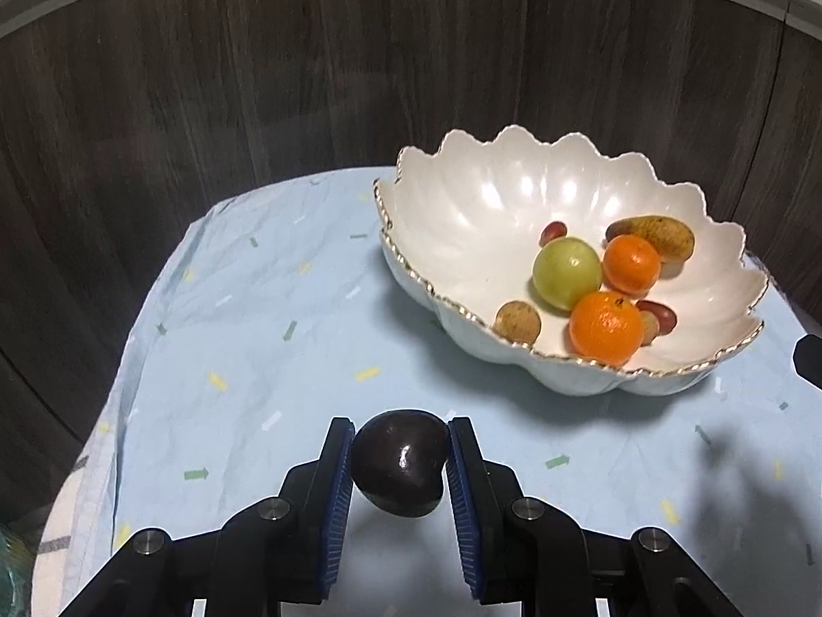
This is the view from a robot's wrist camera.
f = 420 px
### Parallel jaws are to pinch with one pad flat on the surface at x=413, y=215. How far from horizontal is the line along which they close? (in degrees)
Approximately 32°

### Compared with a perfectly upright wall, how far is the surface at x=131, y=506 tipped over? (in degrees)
Approximately 90°

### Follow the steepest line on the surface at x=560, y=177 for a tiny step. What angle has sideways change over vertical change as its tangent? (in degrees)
Approximately 41°

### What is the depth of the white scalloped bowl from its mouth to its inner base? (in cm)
Approximately 6 centimeters

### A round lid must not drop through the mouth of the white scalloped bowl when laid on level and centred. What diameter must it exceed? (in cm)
Approximately 28 centimeters

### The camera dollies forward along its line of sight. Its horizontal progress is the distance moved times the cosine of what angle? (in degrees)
Approximately 44°

